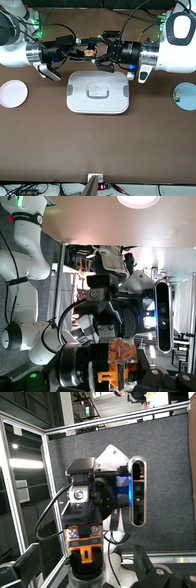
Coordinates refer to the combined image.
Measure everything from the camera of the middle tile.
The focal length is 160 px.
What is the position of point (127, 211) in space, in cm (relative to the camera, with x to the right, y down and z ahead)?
(15.4, -43.7, 82.1)

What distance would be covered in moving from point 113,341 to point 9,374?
3.962 ft

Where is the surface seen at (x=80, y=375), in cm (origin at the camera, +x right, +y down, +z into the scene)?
(-1.3, 6.4, 12.4)

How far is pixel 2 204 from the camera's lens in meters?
0.740

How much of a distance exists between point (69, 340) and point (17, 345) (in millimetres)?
165

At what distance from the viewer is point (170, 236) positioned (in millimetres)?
1072

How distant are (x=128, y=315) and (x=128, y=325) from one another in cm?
1.7

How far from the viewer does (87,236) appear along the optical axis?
1.218 m

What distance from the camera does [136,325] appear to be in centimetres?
26.4

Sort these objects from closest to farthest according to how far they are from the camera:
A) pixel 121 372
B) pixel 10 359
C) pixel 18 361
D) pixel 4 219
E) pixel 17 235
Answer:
pixel 121 372, pixel 17 235, pixel 4 219, pixel 10 359, pixel 18 361

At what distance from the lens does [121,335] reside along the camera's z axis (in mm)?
258

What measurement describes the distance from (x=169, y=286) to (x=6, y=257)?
1.868 ft

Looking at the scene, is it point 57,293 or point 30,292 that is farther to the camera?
point 57,293

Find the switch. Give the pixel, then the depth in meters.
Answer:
[120, 359], 0.121 meters

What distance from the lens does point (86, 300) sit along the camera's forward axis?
25.0cm

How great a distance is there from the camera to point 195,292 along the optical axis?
117.0 cm

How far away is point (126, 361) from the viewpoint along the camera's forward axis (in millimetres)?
119

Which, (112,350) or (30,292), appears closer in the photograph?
(112,350)
